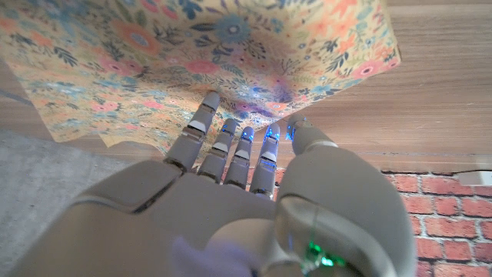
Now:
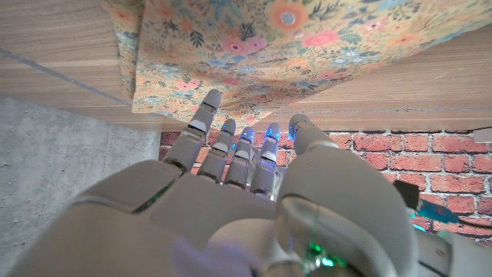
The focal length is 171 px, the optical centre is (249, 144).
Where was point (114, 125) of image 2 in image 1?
[99, 156]
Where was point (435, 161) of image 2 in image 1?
[426, 203]
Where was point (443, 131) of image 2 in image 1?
[430, 173]
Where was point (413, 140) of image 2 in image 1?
[403, 180]
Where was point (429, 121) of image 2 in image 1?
[415, 163]
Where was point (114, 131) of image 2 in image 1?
[99, 163]
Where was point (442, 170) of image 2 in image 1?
[434, 212]
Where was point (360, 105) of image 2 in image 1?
[348, 147]
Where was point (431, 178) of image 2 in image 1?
[425, 220]
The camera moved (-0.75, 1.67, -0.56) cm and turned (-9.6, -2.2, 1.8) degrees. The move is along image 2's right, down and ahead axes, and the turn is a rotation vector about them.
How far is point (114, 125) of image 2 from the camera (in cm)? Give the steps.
Same point in image 1: (99, 156)
Lens distortion: small
Corrected for the turn = (99, 156) rotated by (9.6, 2.2, -1.8) degrees = (110, 132)
Disparity in y = 132 - 125 = 7 px, too small to triangulate
Estimated depth ≈ 62.7 cm
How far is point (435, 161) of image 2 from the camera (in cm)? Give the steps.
Same point in image 1: (426, 203)
Lens distortion: small
Corrected for the turn = (426, 203) rotated by (9.6, 2.2, -1.8) degrees = (434, 169)
Disparity in y = 169 - 161 = 8 px, too small to triangulate
Estimated depth ≈ 64.9 cm
